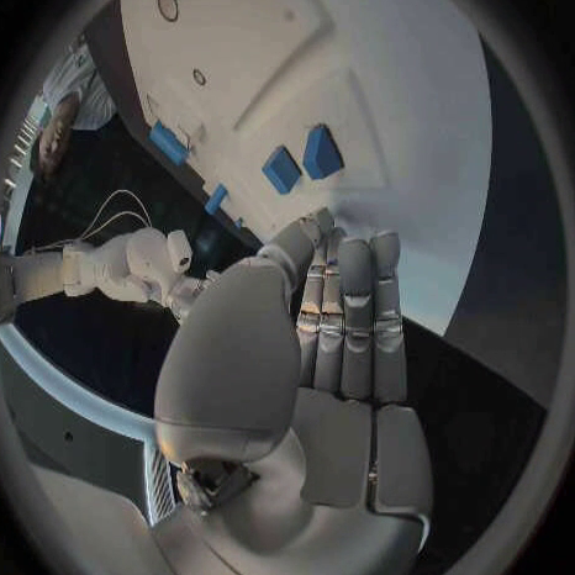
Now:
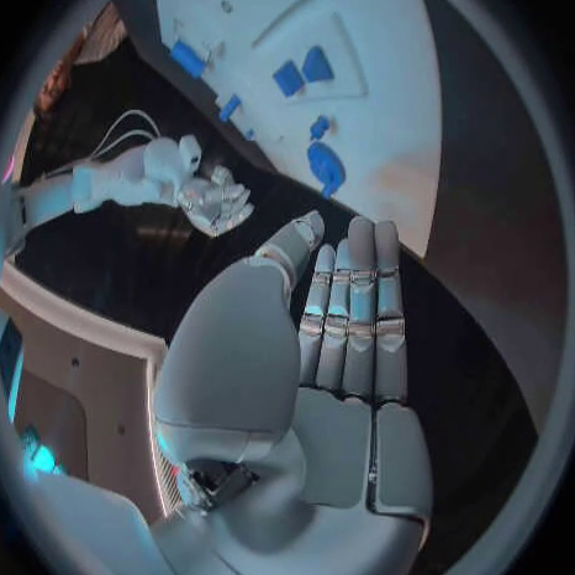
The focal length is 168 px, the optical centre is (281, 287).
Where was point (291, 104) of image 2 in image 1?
[288, 200]
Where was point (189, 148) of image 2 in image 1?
[178, 246]
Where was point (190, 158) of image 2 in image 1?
[179, 258]
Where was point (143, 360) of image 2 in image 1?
[140, 443]
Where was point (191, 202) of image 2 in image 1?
[182, 307]
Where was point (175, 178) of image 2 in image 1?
[163, 280]
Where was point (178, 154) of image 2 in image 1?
[165, 252]
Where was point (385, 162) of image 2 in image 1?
[407, 260]
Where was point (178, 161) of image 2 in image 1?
[165, 260]
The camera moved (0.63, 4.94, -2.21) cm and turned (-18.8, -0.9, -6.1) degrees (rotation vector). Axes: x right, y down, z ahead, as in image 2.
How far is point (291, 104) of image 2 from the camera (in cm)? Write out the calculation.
Same point in image 1: (288, 200)
Lens distortion: too large to triangulate
Estimated depth: about 13.8 cm
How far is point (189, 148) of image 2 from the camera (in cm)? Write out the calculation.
Same point in image 1: (178, 246)
Lens distortion: too large to triangulate
Estimated depth: about 24.6 cm
